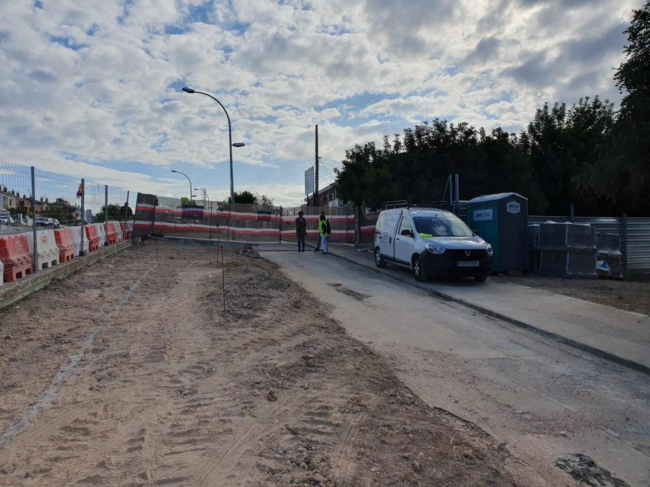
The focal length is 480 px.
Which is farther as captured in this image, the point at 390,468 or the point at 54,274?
the point at 54,274

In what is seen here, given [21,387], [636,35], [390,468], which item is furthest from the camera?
[636,35]

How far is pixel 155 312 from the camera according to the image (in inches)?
311

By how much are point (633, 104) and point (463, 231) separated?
4890 mm

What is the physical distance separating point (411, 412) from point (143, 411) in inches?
89.5

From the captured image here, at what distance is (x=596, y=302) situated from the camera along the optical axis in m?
9.85

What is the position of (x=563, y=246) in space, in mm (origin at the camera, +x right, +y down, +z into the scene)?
(6899, 82, 13836)

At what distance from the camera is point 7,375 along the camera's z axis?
4863 mm

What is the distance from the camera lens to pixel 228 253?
1933 cm

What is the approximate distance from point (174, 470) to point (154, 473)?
0.12 m

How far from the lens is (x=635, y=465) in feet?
11.2

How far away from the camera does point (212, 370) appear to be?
5086 millimetres

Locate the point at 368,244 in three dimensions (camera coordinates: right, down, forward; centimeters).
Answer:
(216, 5, 2384)

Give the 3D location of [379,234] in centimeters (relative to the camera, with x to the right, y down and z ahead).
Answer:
(184, -29, 1609)

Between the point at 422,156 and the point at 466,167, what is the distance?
2.13m

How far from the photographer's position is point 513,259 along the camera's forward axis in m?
14.0

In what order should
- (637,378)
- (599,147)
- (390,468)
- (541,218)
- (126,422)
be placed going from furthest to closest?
(541,218), (599,147), (637,378), (126,422), (390,468)

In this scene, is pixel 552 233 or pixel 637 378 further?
pixel 552 233

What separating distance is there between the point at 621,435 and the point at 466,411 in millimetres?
1215

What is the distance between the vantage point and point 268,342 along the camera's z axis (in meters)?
6.20

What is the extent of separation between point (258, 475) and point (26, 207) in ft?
29.2

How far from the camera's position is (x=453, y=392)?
4.79 meters

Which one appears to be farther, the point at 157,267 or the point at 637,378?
the point at 157,267
